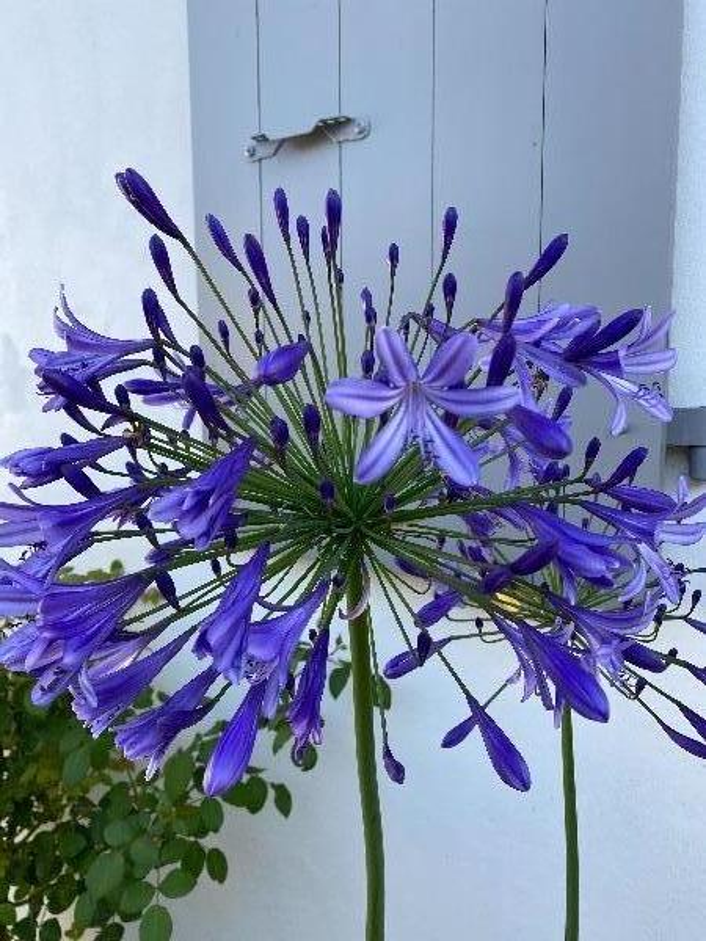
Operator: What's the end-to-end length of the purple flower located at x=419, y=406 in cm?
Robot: I'd put the purple flower located at x=419, y=406 at 4.8 centimeters.
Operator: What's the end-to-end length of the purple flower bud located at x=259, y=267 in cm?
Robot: I'd put the purple flower bud located at x=259, y=267 at 2.4 centimeters.
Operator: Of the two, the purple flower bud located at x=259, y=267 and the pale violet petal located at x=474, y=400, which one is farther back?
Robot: The purple flower bud.
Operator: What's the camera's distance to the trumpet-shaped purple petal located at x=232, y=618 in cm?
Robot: It's 39.1 centimeters away.
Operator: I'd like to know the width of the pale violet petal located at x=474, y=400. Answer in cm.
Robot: About 0.7 centimeters.
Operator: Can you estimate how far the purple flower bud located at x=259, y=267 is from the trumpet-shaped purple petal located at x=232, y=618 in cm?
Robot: Just about 12.1 centimeters.
